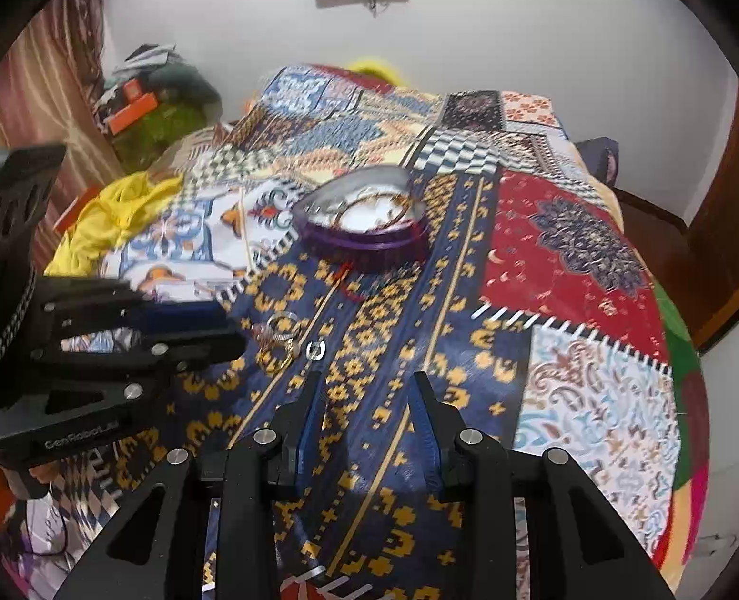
**the depth at pixel x=137, y=301? Answer in cm. Digits only.**
12.2

**Depth estimate for pixel x=403, y=218, please. Answer in cm. Digits only.**
18.8

**What's nearer the camera in this picture, pixel x=211, y=207 or pixel x=455, y=90?**
pixel x=211, y=207

**How far from pixel x=582, y=214 is pixel x=260, y=205? Answer in cm. Digits only.**
29.1

**Looking at this photo, is pixel x=191, y=279 or pixel x=582, y=214 farther from where the picture was taken?**
pixel x=582, y=214

**Depth reading at pixel x=260, y=205? Answer in cm. Digits only.**
23.8

**Can you estimate how far pixel x=137, y=301 is from pixel x=211, y=207? Answer in cm. Digits only.**
13.9

**Give an estimate of the distance between pixel x=455, y=90 and pixel x=191, y=279. Answer in cm. Digits only.**
138.2

